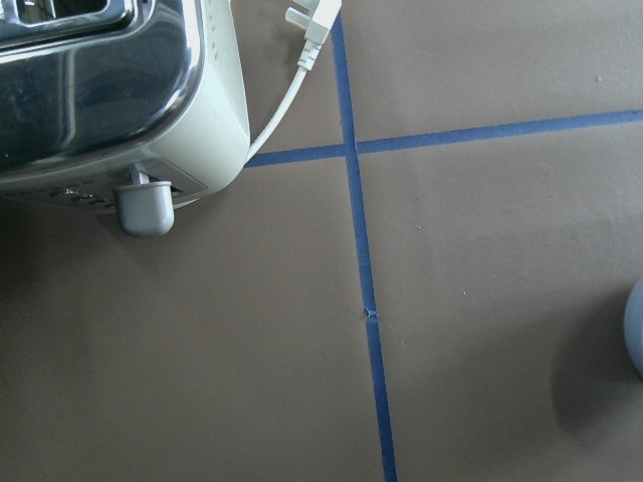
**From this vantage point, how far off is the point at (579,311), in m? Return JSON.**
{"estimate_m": 0.379}

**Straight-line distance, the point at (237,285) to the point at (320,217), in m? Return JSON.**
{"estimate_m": 0.087}

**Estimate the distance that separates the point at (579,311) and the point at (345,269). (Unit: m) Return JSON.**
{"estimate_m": 0.193}

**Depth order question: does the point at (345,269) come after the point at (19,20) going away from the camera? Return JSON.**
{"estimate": true}

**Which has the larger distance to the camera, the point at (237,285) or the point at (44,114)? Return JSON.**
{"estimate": "point at (237,285)"}

